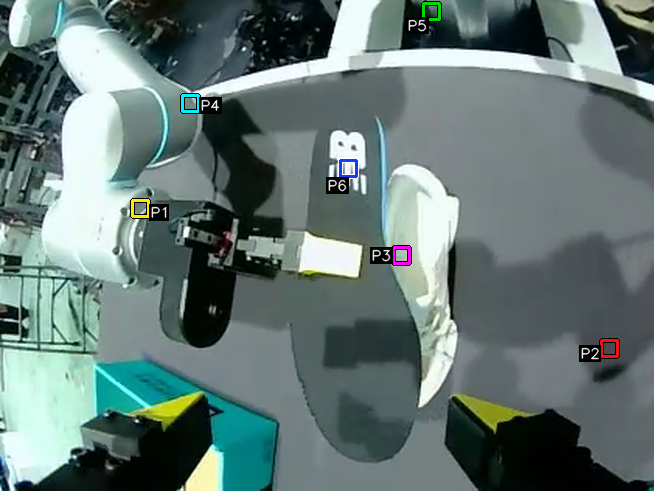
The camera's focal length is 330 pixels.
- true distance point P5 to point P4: 70.0 cm.
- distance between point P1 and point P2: 56.6 cm.
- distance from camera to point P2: 29.7 cm.
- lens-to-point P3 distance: 38.7 cm.
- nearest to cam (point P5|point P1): Point P1.
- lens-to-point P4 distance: 35.6 cm.
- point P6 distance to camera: 24.0 cm.
